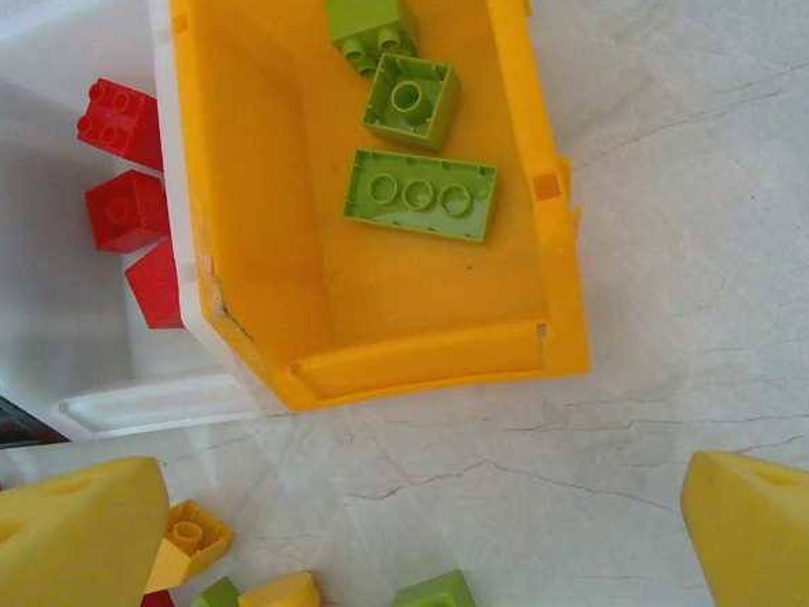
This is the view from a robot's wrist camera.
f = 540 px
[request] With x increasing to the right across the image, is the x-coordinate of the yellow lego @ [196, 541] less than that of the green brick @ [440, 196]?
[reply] yes
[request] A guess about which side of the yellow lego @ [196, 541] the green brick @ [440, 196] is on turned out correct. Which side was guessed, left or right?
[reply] right
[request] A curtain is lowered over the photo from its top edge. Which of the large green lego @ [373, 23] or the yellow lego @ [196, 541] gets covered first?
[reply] the large green lego
